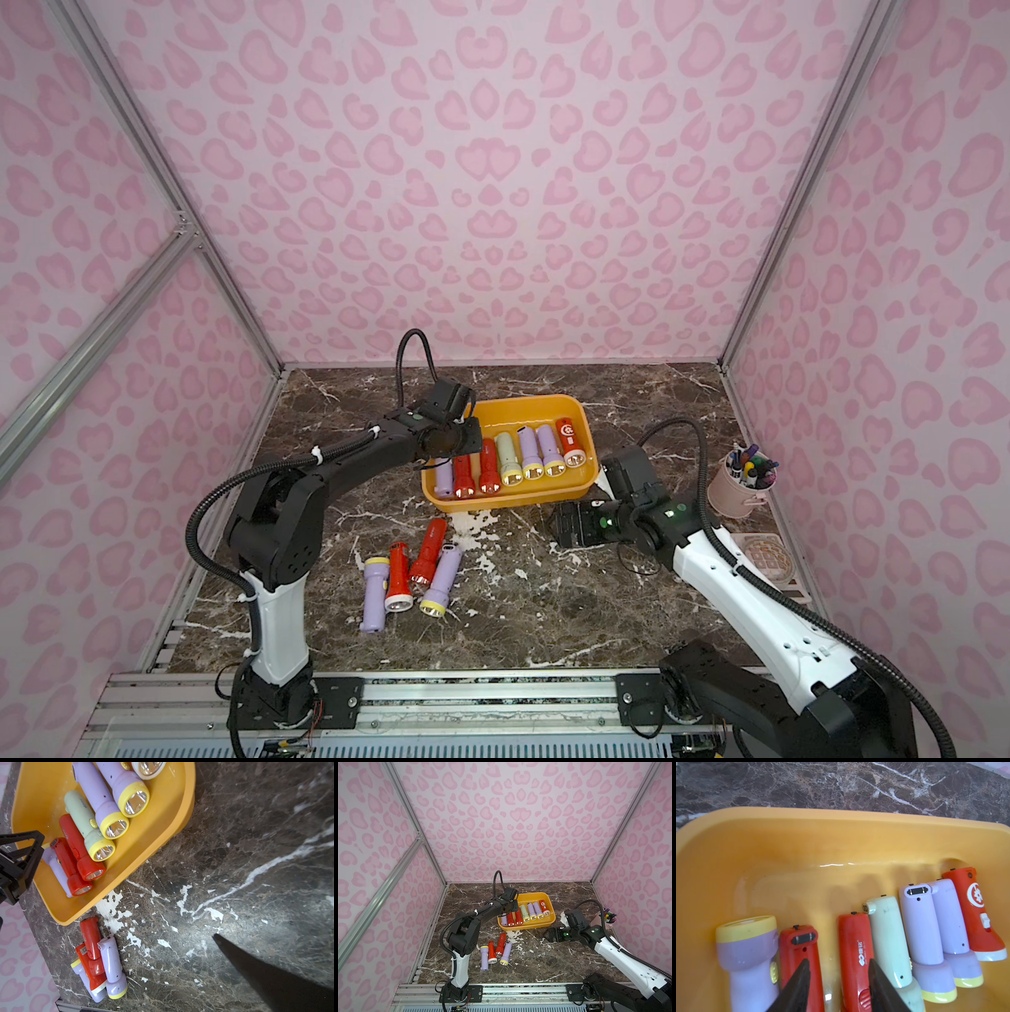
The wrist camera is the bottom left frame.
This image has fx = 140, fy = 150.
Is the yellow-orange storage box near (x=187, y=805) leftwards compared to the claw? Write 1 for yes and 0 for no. 0
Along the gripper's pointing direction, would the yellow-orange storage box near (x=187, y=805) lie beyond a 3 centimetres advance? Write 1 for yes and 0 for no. 1
